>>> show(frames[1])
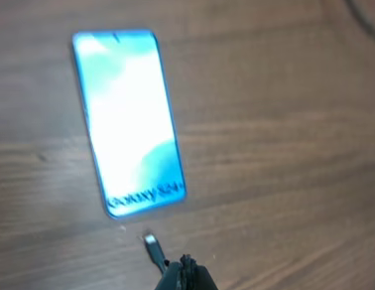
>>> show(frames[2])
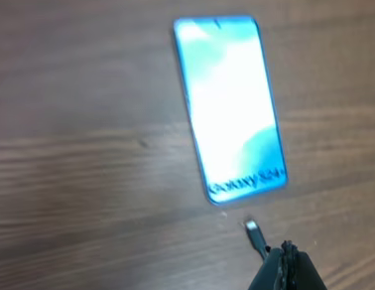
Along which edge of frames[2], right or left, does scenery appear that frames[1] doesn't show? left
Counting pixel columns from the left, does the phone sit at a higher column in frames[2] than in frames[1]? yes
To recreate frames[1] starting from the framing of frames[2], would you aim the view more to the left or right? right
